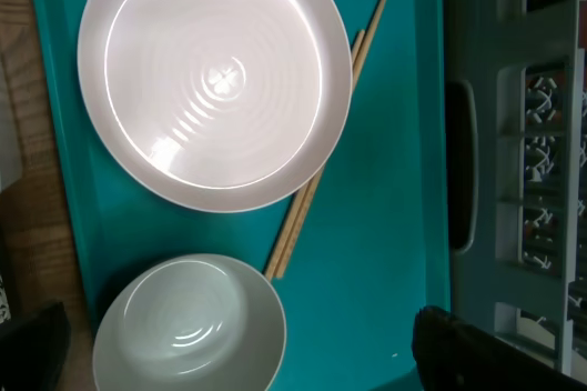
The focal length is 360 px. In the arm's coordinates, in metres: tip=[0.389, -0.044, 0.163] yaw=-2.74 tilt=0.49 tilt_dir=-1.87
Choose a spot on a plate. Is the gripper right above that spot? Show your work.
Plate: pixel (215, 72)
Where the gripper would land: (163, 219)
Gap right in the image ≈ 0.035 m
Gap up in the image ≈ 0.103 m
Image right, in the arm's axes = (cos(yaw), sin(yaw)) = (cos(-2.74), sin(-2.74)) = (-0.920, -0.391)
Image up, in the arm's axes = (-sin(yaw), cos(yaw)) = (0.391, -0.920)
Move = gap right · image right + gap up · image up = 0.035 · (-0.920, -0.391) + 0.103 · (0.391, -0.920) = (0.008, -0.108) m
New position = tip + move = (0.389, -0.044) + (0.008, -0.108) = (0.397, -0.152) m
Length of the move = √(0.008² + (-0.108)²) = 0.108 m
Lined up (within 0.02 m)? 0.108 ≥ 0.02, so no
